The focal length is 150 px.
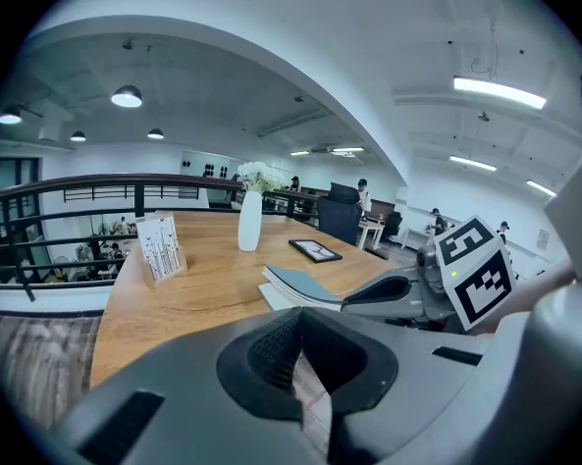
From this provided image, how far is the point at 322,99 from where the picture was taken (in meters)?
1.389

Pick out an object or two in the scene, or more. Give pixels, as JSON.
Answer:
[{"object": "raised cover", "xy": [301, 280]}]

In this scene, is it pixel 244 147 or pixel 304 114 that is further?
pixel 244 147

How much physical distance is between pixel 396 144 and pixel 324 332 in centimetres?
415.5

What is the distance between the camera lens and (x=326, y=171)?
5783 mm

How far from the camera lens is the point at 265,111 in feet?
12.420

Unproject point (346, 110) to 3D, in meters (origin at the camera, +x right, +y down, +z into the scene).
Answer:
(0.677, -1.538, 1.483)

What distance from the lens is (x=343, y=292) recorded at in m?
0.375

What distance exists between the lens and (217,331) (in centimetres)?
6.9

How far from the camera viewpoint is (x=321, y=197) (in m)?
1.294

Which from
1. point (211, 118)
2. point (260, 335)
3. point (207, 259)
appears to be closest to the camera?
point (260, 335)

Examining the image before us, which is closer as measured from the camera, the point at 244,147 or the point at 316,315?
the point at 316,315

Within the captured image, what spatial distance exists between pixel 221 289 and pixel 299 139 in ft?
21.798

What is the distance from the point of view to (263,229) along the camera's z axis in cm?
82.5

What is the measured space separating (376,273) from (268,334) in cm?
58.9

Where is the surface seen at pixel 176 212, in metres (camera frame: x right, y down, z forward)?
(-0.711, -0.128, 0.795)

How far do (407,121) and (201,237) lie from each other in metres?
4.580

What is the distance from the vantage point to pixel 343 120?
1725mm
